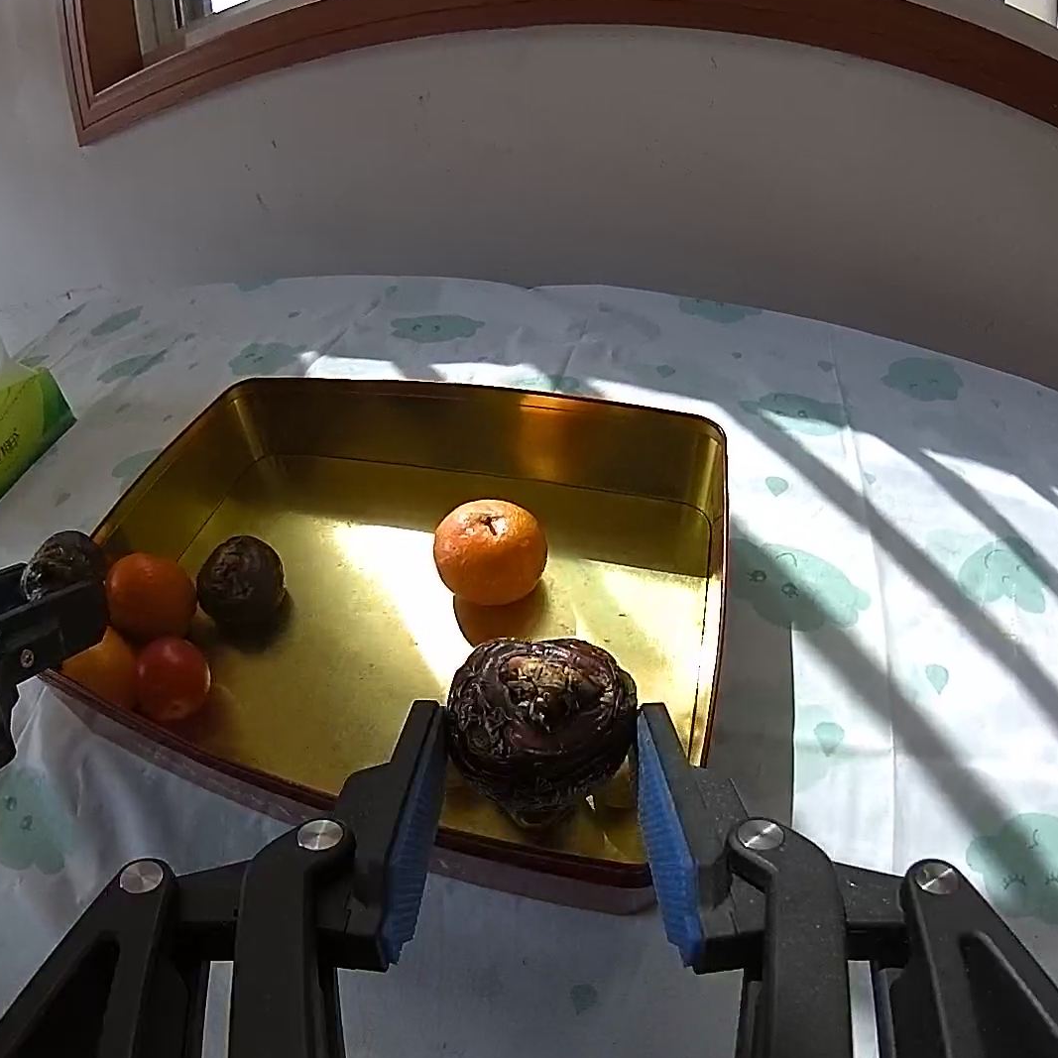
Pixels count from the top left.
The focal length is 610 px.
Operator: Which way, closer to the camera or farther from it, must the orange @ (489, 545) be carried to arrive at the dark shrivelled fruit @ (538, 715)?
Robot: closer
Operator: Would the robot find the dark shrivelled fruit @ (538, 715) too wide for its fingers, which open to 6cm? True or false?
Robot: False.
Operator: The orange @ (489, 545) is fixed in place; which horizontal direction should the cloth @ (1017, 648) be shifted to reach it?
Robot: left
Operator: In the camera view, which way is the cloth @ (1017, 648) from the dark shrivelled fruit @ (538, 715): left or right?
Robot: right
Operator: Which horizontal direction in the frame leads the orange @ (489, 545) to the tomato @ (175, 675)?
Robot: left
